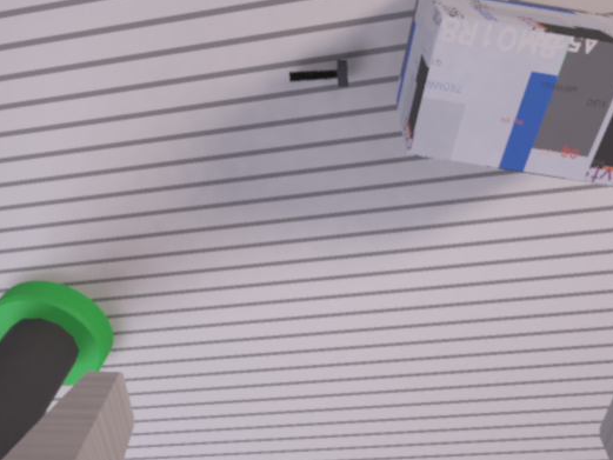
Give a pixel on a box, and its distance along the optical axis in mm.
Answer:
(548, 92), 223 mm

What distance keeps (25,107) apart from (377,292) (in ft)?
0.837

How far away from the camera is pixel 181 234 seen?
377 mm

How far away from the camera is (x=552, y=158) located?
23.6 cm

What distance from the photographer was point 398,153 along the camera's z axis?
33.4cm

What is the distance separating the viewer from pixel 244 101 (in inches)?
12.83

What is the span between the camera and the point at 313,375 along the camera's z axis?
1.426 ft

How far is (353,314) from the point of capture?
1.312 feet

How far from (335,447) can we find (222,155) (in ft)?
0.925

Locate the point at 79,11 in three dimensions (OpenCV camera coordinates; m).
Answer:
(-0.125, -0.120, 0.308)

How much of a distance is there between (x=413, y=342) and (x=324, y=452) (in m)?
0.148

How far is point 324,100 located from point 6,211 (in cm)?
23.0

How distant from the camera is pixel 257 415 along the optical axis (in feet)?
1.521

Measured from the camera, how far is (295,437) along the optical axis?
1.554 feet

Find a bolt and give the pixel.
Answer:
[324,74]

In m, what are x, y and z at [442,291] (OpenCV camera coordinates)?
(0.096, 0.043, 0.383)

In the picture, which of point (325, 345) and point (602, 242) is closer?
point (602, 242)

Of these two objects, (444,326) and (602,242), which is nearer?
(602,242)
